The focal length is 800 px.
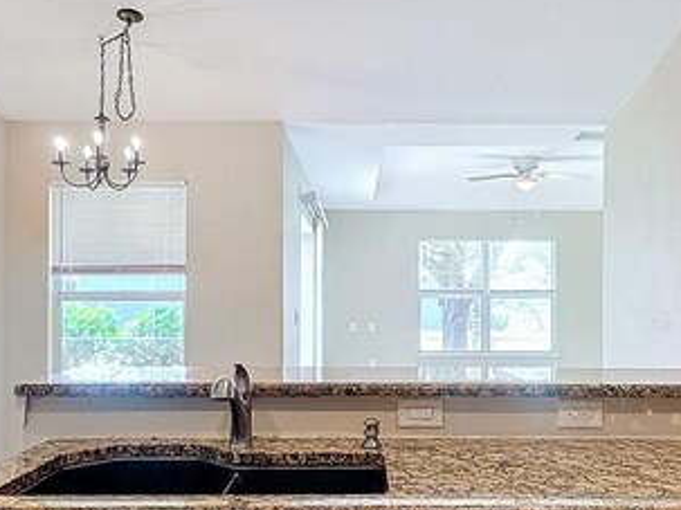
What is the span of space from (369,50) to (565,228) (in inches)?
235

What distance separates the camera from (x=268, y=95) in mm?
5050

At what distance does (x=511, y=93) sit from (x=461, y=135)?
3.47 feet

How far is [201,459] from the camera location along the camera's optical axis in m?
2.07

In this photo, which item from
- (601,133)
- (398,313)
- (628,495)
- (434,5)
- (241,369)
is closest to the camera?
(628,495)

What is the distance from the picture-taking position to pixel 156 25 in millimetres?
4218

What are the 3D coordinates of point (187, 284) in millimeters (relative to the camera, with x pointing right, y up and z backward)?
(-1028, -200, -5441)

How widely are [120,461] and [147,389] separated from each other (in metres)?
0.20

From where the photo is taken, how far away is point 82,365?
18.2 feet

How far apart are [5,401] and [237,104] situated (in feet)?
8.32

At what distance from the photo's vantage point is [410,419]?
2.13 meters

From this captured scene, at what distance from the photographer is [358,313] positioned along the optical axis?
972 centimetres

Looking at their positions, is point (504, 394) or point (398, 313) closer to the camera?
point (504, 394)

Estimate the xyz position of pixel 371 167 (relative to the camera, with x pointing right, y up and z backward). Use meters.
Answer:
(0.29, 0.78, -7.17)

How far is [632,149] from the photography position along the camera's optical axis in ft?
16.5

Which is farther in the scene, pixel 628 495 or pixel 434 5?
pixel 434 5

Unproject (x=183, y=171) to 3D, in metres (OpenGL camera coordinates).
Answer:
(-1.06, 0.56, -5.47)

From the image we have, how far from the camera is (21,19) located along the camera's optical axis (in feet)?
13.7

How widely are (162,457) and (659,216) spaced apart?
349cm

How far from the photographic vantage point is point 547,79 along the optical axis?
186 inches

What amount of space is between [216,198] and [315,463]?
365 cm

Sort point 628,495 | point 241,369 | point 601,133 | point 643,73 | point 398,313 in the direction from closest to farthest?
point 628,495, point 241,369, point 643,73, point 601,133, point 398,313
